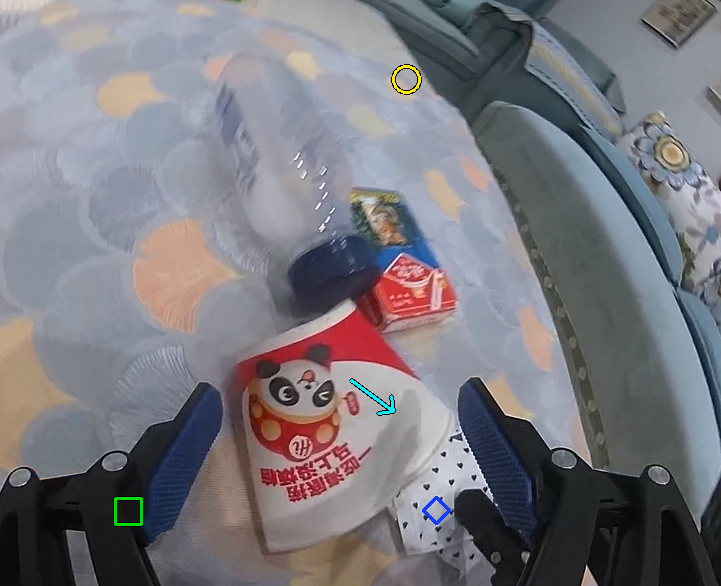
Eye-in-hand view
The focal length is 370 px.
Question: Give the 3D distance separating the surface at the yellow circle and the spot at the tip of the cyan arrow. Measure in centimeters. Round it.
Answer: 47 cm.

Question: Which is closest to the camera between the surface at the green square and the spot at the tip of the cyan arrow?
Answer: The surface at the green square.

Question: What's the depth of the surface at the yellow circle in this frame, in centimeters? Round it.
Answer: 45 cm.

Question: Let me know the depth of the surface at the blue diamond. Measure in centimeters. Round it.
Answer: 15 cm.

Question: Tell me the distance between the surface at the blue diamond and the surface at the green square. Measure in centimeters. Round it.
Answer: 14 cm.

